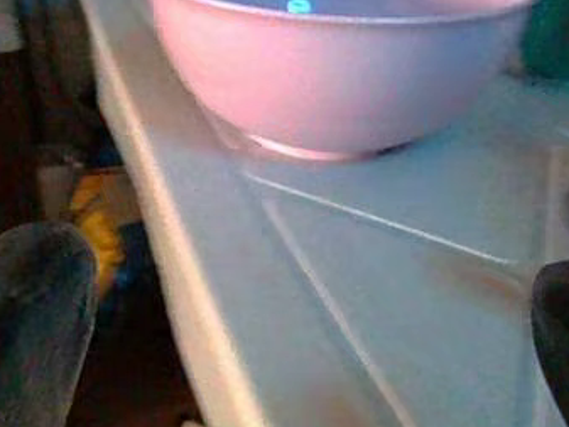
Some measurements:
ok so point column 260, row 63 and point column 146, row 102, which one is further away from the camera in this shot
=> point column 146, row 102
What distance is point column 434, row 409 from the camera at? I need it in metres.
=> 0.152 m
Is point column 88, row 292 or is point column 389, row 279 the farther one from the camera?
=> point column 389, row 279
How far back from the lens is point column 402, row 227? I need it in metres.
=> 0.214 m
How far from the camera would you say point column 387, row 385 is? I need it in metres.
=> 0.158 m
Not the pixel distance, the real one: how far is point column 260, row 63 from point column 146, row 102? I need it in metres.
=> 0.097 m
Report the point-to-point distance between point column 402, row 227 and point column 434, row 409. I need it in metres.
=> 0.073 m
